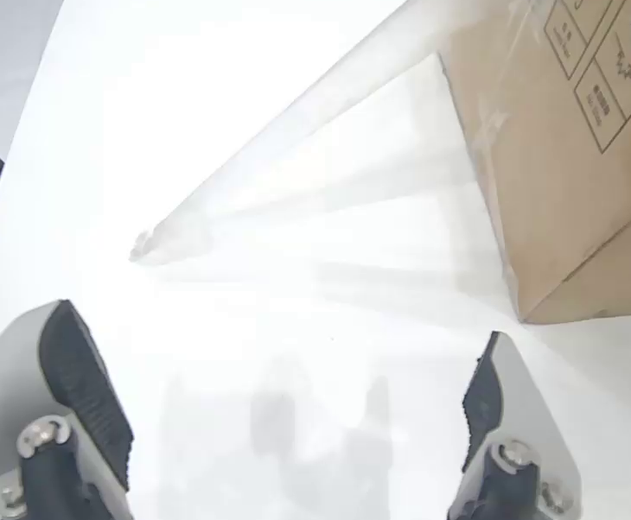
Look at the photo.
Point <268, 279> appears at a camera distance of 26.1 cm.
Seen from the camera, the box @ <623, 117> lies at a depth of 15.0 cm.
Point <245, 77> lies at roughly 35.1 cm from the camera.
The z-distance from the camera to point <82, 289> is 26.2 cm.
Point <551, 43> is at a depth of 19.1 cm.
Along the camera's viewing axis, point <398, 207> is 28.2 cm out.
Point <28, 287> lies at roughly 26.4 cm from the camera.
